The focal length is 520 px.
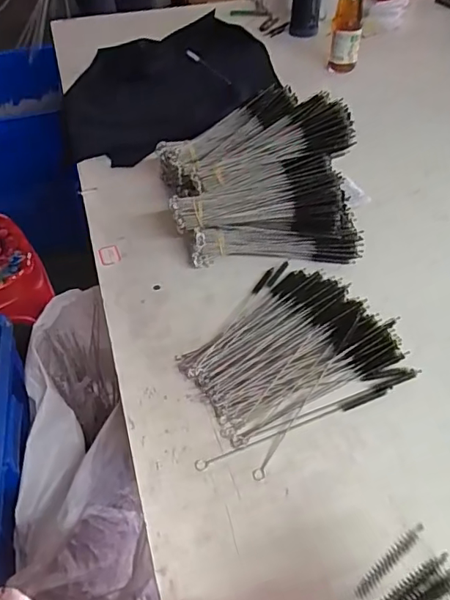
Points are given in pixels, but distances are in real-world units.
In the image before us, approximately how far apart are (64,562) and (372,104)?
92.1cm

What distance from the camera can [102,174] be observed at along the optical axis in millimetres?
820

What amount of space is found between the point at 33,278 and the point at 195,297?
0.519 metres

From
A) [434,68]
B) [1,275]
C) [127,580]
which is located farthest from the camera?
[434,68]

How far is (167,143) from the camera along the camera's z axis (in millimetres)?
732

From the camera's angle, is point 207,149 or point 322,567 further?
point 207,149

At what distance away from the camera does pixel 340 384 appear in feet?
1.661

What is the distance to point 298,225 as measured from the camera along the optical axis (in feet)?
2.004

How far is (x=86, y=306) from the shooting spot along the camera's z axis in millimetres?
846

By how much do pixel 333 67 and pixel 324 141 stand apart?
0.569 metres

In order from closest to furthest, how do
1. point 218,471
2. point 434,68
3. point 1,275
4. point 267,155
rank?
point 218,471
point 267,155
point 1,275
point 434,68

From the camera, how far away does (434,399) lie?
49.8 centimetres

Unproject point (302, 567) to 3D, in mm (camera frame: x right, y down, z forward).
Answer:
(57, 198, 392)

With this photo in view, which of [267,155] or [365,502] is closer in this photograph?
[365,502]

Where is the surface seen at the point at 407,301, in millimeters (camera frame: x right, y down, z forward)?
(200, 1, 581)

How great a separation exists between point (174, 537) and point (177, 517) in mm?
16

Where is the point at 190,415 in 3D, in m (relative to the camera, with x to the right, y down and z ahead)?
(-0.033, 0.109, 0.492)

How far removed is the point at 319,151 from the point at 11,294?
64.2 cm

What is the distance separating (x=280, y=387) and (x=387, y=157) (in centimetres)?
49.4

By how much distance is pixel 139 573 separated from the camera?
0.704 m

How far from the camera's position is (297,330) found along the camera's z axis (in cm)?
54.0

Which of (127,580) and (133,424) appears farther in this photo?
(127,580)

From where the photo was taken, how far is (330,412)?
48.9 centimetres
